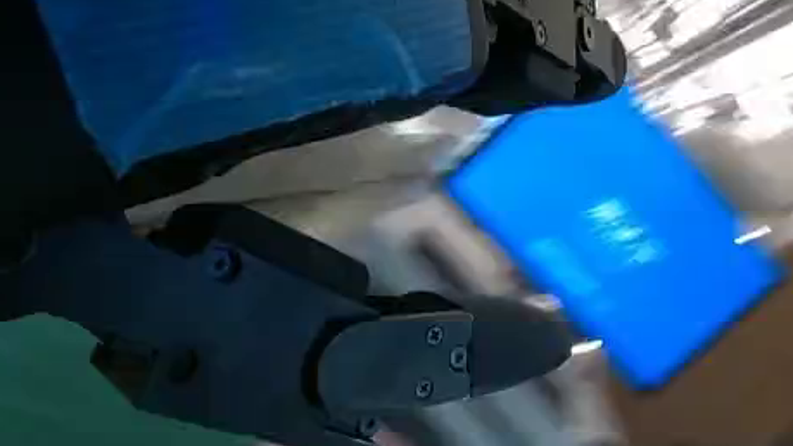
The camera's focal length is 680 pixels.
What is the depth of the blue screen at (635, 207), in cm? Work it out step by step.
True span ≈ 34.7 cm
Opposite edges: (548, 291), (688, 157)
Apparent span = √((688 - 548)² + (291 - 157)²) = 194 px
Distance from the camera = focal length × true span / apparent span = 680 × 34.7 / 194 = 121.6 cm
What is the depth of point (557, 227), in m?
1.193
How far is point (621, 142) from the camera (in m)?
1.196
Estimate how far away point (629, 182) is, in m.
1.200
